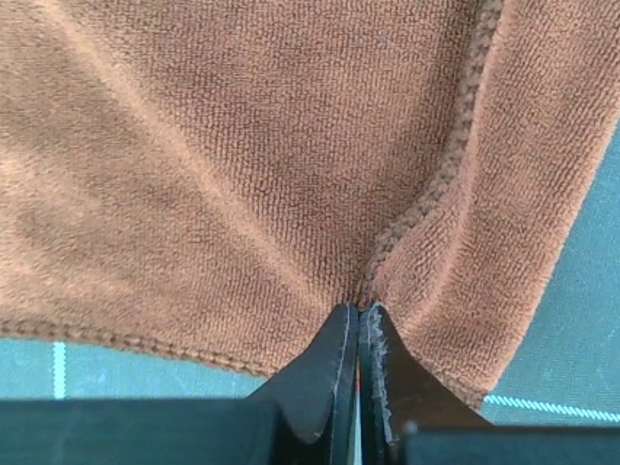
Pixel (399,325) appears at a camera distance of 16 centimetres.
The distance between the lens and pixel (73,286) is 17 centimetres.
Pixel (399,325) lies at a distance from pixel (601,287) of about 6 centimetres.
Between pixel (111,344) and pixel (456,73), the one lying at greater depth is pixel (111,344).
